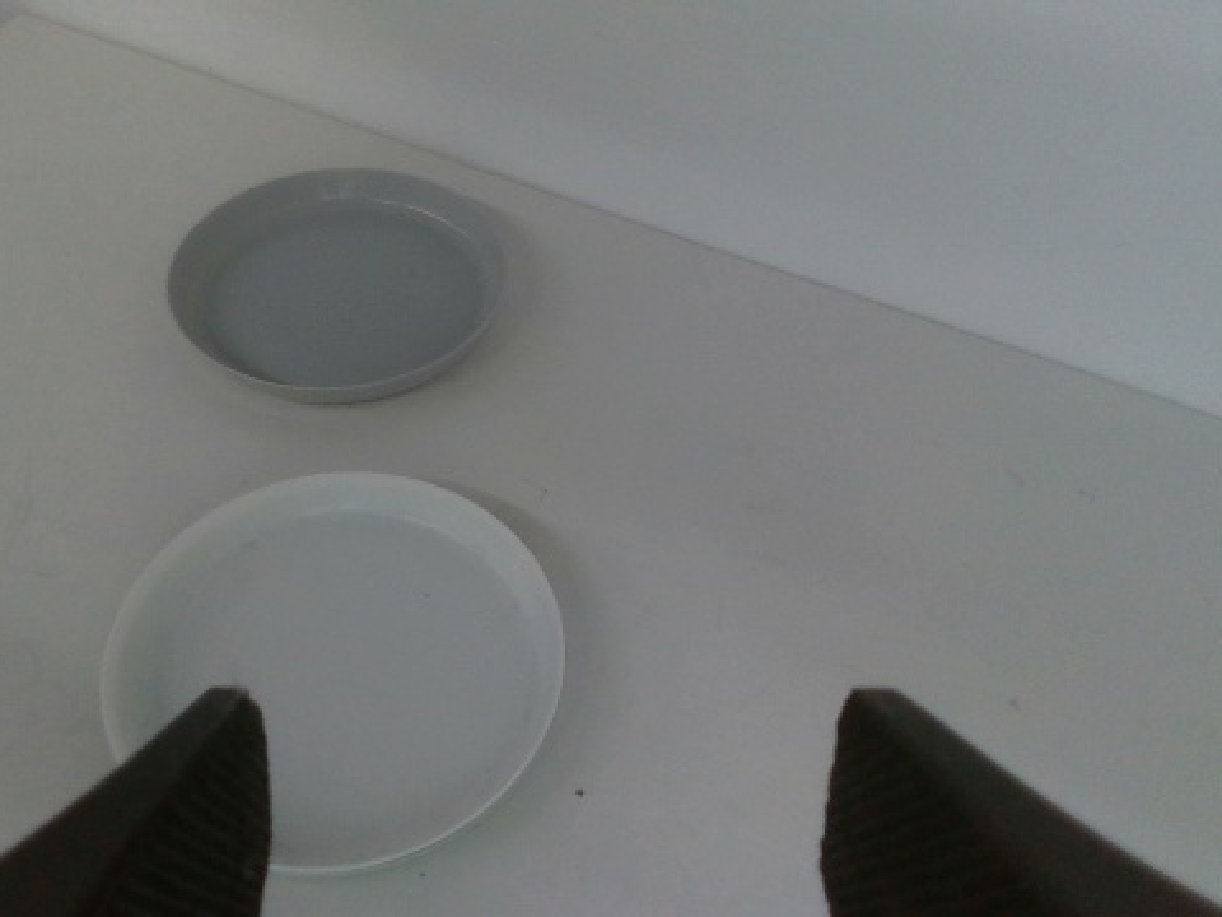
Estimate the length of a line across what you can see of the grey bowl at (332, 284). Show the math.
Real span ~ 18.2 cm
Edge pixels: (169, 285), (497, 285)
Apparent span = 497 - 169 = 328 px
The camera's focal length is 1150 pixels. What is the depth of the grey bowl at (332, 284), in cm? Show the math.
Depth = focal length * real span / apparent span = 1150 * 18.2 / 328 = 63.8 cm
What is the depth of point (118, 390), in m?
0.61
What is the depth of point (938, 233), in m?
0.60
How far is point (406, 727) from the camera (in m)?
0.48
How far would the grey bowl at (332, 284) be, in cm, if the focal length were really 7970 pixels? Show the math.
Depth = focal length * real span / apparent span = 7970 * 18.2 / 328 = 442.2 cm
